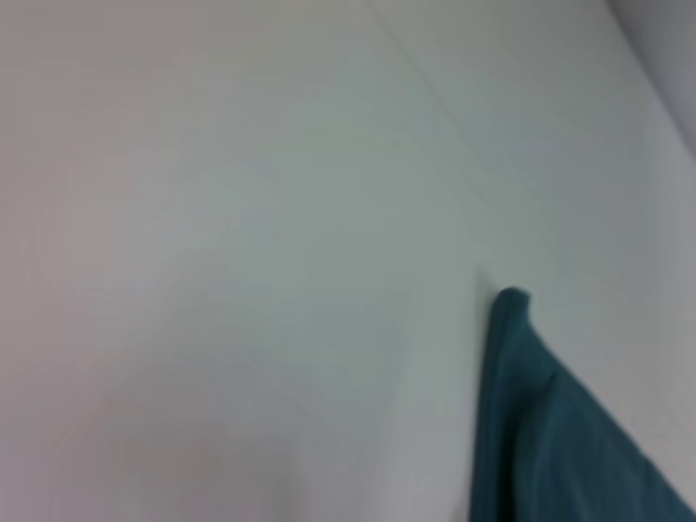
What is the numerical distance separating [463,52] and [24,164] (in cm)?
32.6

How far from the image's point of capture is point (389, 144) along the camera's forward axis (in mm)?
319

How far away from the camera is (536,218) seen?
434 millimetres

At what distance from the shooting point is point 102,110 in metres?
0.197

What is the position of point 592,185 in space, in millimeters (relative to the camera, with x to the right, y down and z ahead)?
(208, -66, 552)

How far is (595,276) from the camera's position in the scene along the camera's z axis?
0.483m

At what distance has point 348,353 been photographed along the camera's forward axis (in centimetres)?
24.5

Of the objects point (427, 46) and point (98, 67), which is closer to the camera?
point (98, 67)

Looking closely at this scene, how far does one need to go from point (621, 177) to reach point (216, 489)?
0.560m

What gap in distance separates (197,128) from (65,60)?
1.80 inches

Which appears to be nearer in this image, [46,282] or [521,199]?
[46,282]

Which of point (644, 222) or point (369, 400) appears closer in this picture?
point (369, 400)

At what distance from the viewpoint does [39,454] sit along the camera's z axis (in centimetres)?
15.2

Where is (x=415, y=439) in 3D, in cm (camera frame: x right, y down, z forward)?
(2.9, 6.8, 25.9)

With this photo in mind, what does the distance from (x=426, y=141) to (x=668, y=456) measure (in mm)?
297

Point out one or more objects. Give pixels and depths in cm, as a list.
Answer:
- cloth (522, 359): 33.8 cm

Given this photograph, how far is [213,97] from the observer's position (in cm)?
23.5

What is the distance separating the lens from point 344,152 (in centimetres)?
28.7
